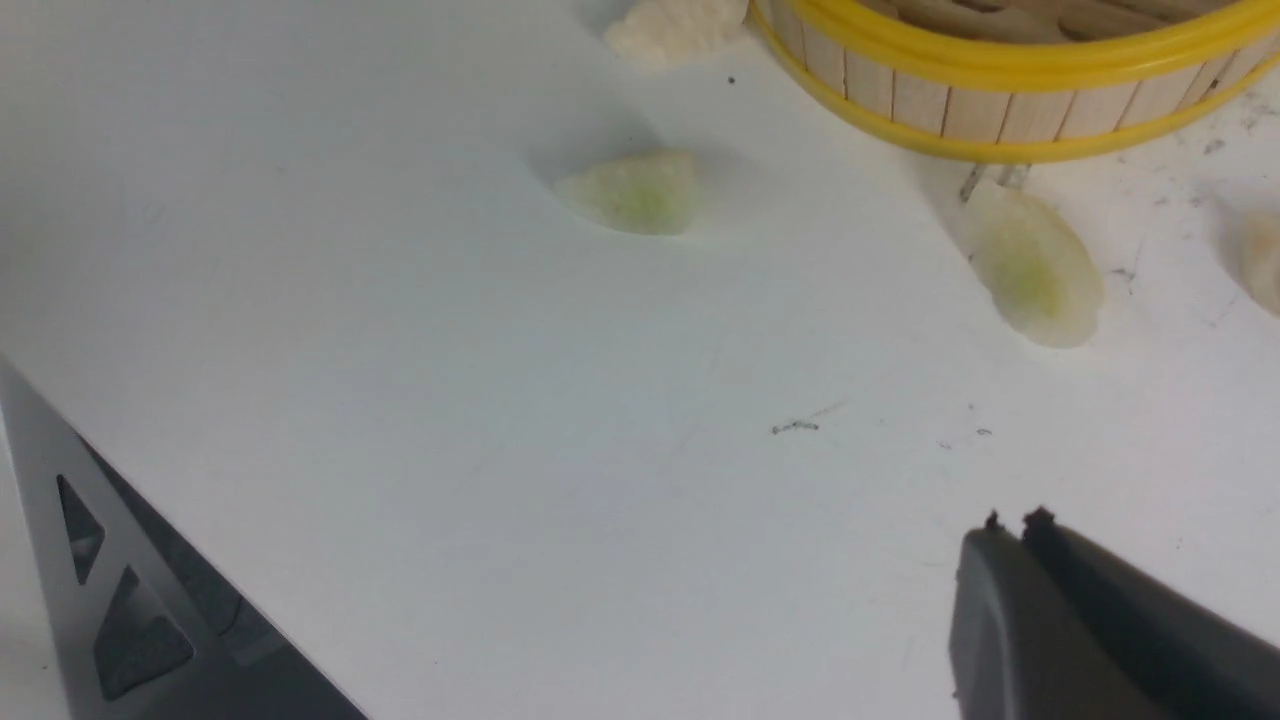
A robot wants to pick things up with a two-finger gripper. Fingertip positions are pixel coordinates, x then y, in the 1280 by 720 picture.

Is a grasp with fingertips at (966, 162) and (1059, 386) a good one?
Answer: No

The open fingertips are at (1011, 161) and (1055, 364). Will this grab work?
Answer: No

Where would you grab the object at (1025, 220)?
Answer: [[962, 295], [1107, 233]]

